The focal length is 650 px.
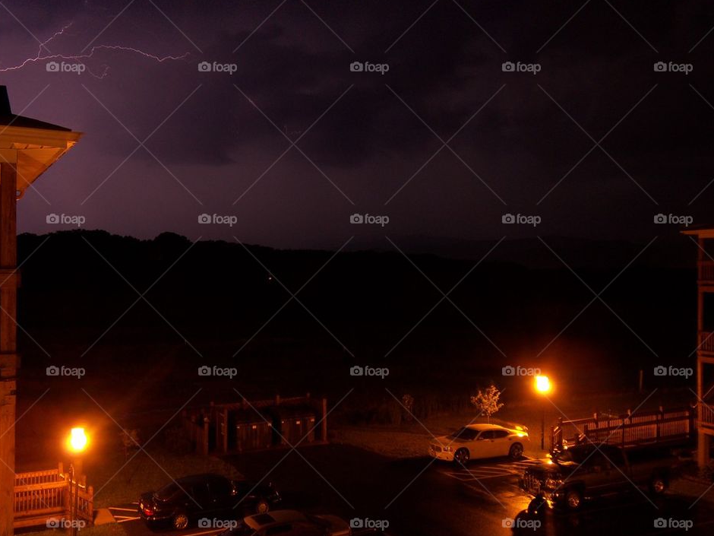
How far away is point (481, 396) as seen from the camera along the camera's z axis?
80.6ft

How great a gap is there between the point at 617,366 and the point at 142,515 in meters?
34.8

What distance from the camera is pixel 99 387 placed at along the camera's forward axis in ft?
104

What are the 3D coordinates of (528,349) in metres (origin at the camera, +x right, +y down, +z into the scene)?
(12.99, 6.17, 49.69)

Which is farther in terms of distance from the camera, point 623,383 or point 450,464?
point 623,383

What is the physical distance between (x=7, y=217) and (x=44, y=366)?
3112cm

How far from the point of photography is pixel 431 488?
17242 millimetres

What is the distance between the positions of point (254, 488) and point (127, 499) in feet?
10.8

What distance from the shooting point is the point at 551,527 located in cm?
1459

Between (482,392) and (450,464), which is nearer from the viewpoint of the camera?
(450,464)

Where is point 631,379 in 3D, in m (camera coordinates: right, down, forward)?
(15.47, 6.25, 36.95)

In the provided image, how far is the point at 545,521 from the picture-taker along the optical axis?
14953 millimetres

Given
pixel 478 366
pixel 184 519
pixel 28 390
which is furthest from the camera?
pixel 478 366

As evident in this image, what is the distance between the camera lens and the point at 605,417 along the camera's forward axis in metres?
21.8

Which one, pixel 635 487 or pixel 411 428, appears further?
pixel 411 428

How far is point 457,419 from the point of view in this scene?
83.8 ft

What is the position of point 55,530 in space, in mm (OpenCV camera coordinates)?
(-6481, 5627, 14040)

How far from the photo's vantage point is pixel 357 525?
14156 mm

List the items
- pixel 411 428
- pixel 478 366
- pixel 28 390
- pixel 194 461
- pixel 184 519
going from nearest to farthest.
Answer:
pixel 184 519 → pixel 194 461 → pixel 411 428 → pixel 28 390 → pixel 478 366

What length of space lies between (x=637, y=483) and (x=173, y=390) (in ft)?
72.2

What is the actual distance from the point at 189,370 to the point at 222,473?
2003 centimetres

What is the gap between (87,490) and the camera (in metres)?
15.4

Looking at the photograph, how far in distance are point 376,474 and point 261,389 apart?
47.8ft
